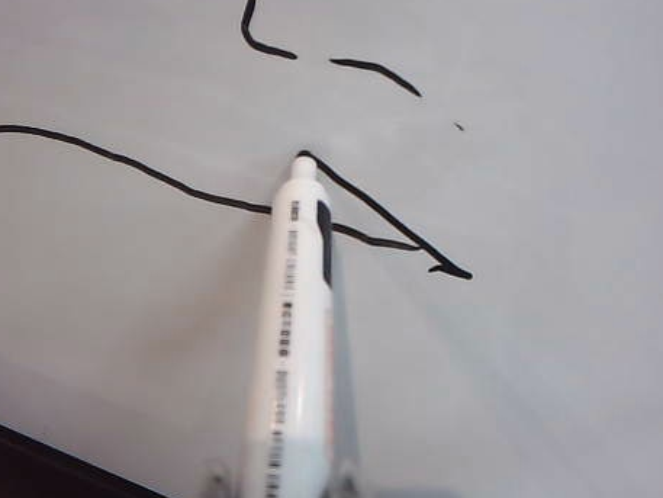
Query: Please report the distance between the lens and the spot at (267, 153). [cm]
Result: 18.8 centimeters
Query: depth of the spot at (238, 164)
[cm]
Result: 19.3 centimeters
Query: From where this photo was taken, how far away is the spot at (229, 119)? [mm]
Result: 188 millimeters
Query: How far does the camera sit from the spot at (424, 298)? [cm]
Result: 18.9 centimeters
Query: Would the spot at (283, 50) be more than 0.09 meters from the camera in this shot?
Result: yep
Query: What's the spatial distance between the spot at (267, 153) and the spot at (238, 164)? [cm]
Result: 1.1 centimeters
